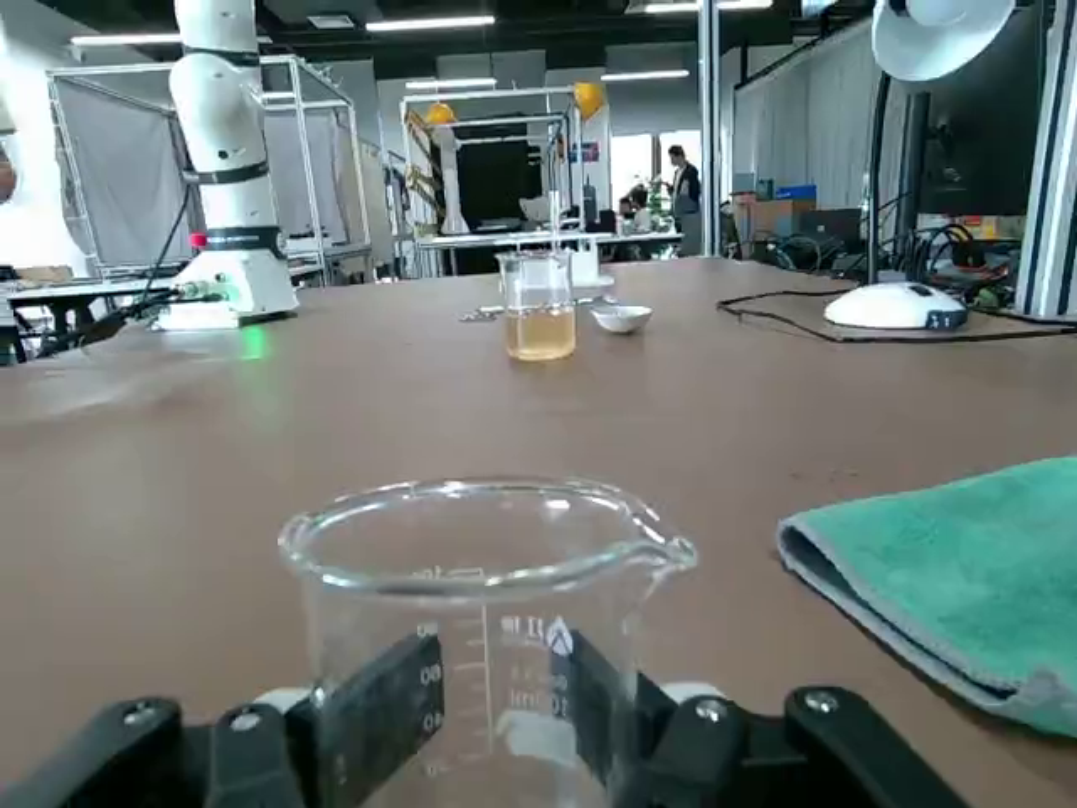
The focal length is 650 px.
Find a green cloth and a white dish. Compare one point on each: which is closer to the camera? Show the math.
Green cloth: pixel (960, 571), depth ~ 21.1 cm
White dish: pixel (615, 318), depth ~ 72.3 cm
Depths: 21.1 < 72.3
Closer: green cloth
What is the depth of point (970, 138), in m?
1.197
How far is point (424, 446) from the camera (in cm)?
40.7
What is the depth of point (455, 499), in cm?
17.0
